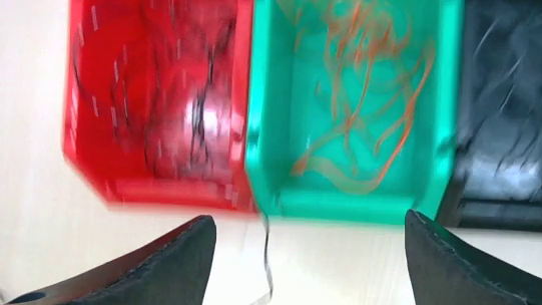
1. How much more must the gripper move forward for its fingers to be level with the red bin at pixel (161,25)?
It's 21.3 centimetres.
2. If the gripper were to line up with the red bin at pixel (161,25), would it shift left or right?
Going by the photo, left.
